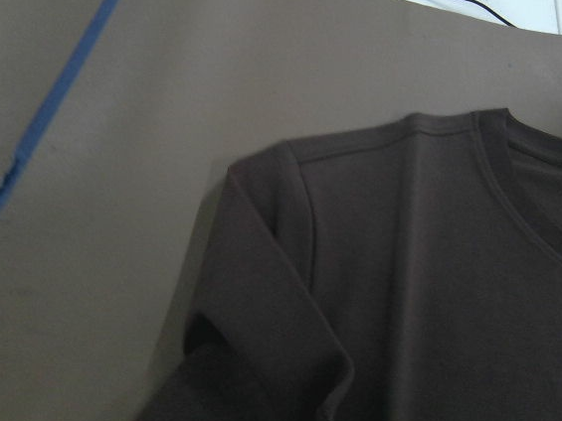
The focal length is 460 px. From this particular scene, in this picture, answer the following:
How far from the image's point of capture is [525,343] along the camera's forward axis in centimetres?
23.9

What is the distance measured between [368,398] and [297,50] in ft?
0.715

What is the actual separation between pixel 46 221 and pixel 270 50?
0.566 ft

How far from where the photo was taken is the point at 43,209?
0.237 metres

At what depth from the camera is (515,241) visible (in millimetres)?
265

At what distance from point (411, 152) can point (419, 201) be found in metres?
0.034

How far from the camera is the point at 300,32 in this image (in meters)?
0.315

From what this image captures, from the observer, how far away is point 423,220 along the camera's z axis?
263 millimetres

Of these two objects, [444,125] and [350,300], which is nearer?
[350,300]

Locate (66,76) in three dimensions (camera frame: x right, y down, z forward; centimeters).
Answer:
(-12.7, -7.9, 27.4)

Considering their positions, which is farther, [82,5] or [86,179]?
[82,5]

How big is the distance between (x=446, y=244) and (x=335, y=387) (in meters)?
0.116

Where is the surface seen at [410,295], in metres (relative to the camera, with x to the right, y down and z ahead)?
(0.068, 0.045, 0.242)

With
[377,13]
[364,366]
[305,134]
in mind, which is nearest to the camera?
[364,366]

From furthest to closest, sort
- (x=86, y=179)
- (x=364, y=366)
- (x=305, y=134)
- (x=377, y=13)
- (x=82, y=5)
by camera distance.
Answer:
(x=377, y=13), (x=82, y=5), (x=305, y=134), (x=86, y=179), (x=364, y=366)

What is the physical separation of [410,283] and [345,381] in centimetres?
8.2

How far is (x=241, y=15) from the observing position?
31.5cm

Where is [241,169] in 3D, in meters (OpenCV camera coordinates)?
(-0.022, -0.023, 0.259)

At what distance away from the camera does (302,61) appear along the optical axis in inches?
11.97

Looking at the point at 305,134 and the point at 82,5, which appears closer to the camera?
the point at 305,134

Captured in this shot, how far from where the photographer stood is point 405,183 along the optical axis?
273 millimetres

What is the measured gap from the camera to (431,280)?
24.8 centimetres

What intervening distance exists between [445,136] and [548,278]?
0.103m
